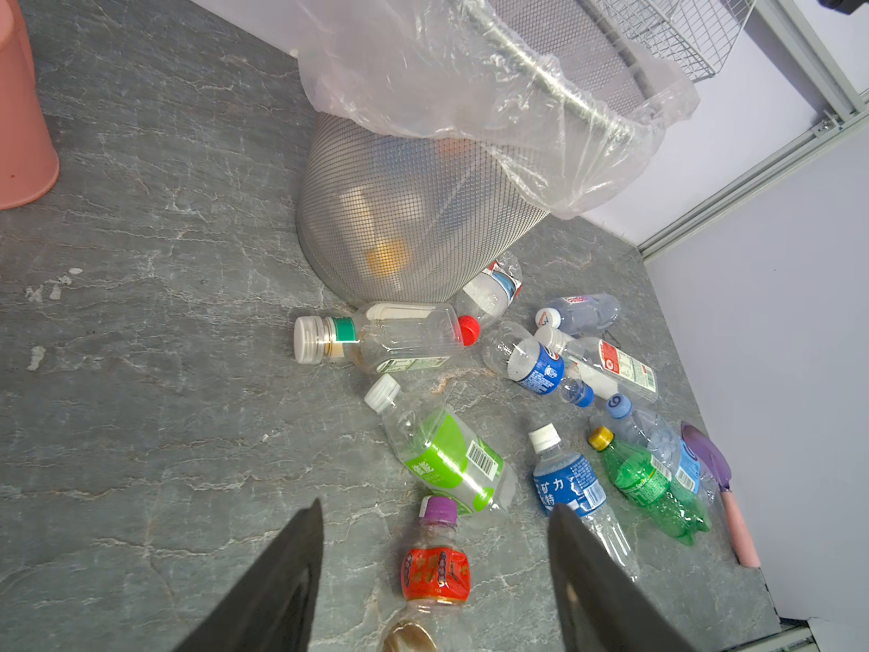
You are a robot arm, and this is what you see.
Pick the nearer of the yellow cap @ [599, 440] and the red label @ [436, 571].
The red label
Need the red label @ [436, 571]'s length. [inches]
Around 2 in
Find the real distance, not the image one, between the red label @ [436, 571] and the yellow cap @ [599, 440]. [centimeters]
Around 31 cm
